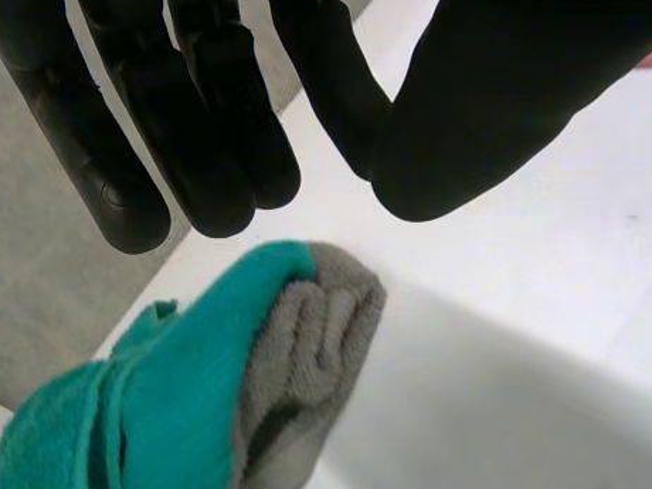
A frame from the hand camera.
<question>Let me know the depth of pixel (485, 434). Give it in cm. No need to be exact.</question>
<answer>22 cm</answer>
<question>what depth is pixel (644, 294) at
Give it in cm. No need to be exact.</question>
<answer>21 cm</answer>
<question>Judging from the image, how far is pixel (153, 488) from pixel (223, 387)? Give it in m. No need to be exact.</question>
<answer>0.05 m</answer>
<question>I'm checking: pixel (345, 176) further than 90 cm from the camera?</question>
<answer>No</answer>
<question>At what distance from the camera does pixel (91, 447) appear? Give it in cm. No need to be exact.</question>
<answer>24 cm</answer>
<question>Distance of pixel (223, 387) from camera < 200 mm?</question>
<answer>No</answer>
